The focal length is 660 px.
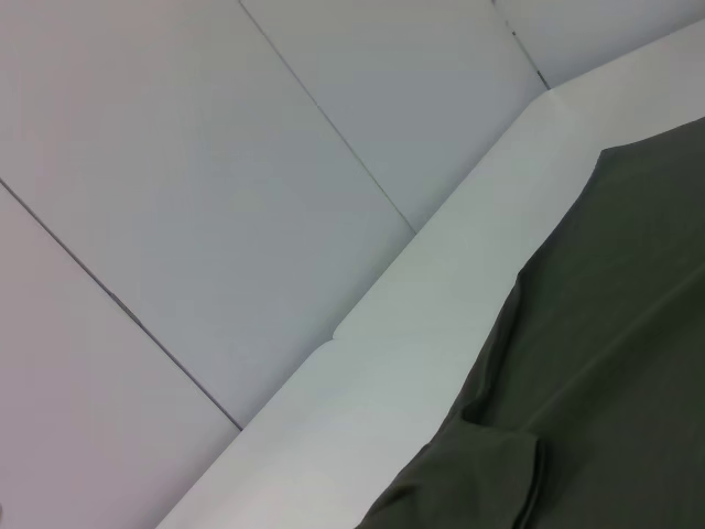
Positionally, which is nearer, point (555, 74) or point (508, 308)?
point (508, 308)

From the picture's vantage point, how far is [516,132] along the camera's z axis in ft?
3.463

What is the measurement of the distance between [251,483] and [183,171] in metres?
0.388

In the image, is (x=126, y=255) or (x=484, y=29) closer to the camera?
(x=126, y=255)

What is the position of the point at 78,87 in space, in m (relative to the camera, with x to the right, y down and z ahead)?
(-0.323, -0.208, 0.778)

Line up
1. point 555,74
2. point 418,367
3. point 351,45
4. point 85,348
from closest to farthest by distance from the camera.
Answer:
1. point 418,367
2. point 85,348
3. point 351,45
4. point 555,74

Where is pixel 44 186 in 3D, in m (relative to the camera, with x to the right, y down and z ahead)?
(-0.351, -0.090, 0.753)

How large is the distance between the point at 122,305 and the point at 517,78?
28.91 inches

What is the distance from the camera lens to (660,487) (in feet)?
1.143

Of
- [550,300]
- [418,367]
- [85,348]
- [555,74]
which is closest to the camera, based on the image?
[550,300]

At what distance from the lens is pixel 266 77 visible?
0.904m

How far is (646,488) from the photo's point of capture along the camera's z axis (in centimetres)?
35.4

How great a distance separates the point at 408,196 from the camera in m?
1.016

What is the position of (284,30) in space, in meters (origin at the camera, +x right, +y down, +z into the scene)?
(-0.101, -0.326, 0.923)

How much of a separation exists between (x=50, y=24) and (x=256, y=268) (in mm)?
369

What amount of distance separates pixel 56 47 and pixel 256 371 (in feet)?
1.481

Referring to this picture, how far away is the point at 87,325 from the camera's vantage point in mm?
766

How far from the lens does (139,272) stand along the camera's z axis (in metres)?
0.801

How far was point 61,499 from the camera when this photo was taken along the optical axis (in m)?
0.739

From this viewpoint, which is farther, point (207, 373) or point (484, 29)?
point (484, 29)

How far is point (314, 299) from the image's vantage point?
3.022 ft

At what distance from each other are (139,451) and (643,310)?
22.94 inches

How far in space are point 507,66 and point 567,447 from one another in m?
0.841
